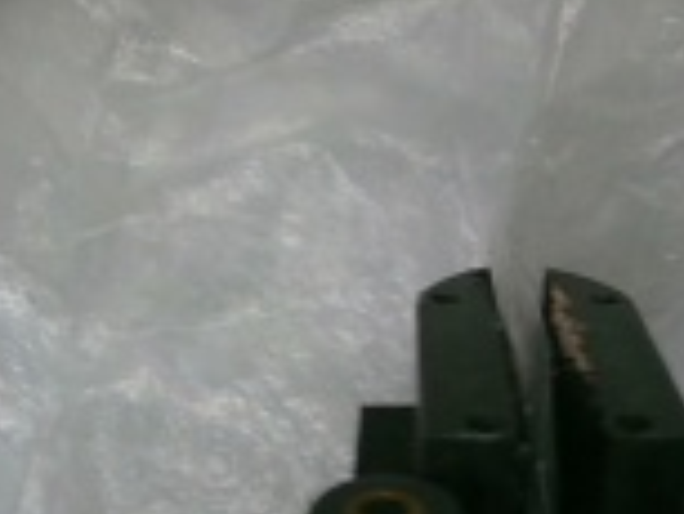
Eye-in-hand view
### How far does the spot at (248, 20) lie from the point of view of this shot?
Approx. 18 centimeters.

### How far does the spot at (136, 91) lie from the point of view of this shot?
Approx. 18 centimeters.

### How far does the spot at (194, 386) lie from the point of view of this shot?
Approx. 16 centimeters.

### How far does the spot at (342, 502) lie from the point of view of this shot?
Approx. 7 centimeters.

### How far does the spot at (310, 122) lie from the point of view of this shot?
Approx. 17 centimeters.

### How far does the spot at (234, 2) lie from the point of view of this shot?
Approx. 18 centimeters.

